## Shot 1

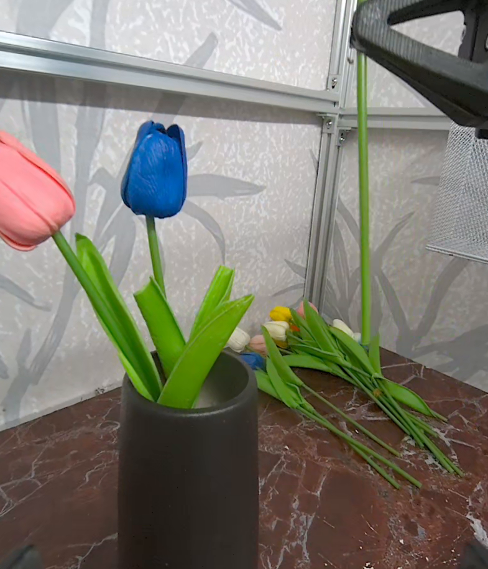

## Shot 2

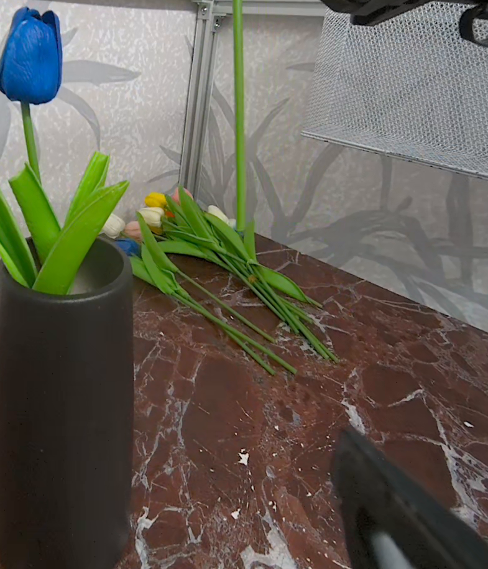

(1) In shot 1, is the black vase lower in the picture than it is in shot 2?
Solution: Yes.
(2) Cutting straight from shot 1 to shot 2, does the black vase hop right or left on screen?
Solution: Left.
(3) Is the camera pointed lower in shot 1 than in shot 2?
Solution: No.
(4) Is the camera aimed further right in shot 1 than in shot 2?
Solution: No.
